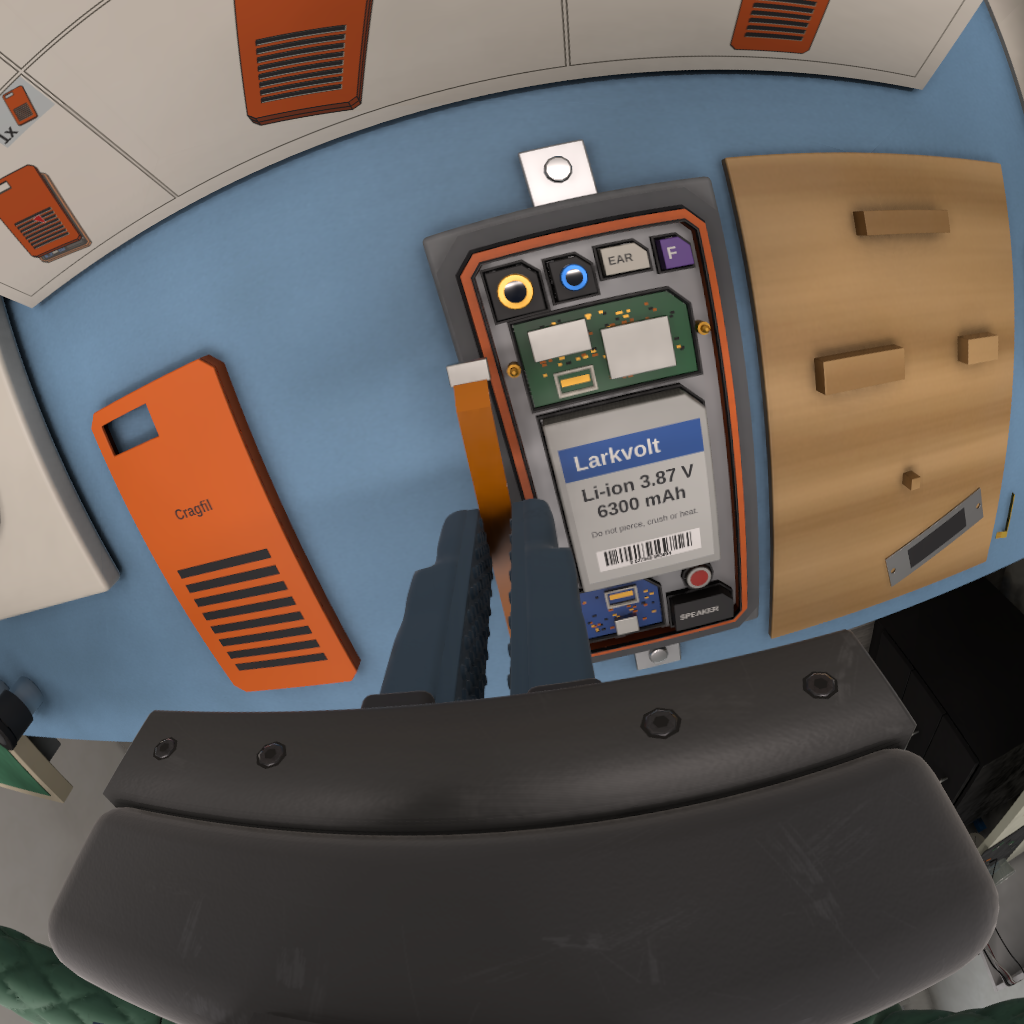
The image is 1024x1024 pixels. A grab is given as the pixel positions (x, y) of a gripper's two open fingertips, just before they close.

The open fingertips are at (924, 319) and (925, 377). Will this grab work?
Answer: No

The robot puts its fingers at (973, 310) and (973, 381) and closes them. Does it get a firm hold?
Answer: Yes

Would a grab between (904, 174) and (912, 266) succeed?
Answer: Yes

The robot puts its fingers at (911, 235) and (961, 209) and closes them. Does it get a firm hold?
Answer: No

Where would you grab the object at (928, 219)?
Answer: [[893, 183], [905, 259]]

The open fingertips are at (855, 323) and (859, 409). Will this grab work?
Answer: Yes

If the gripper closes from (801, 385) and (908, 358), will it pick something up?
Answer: Yes

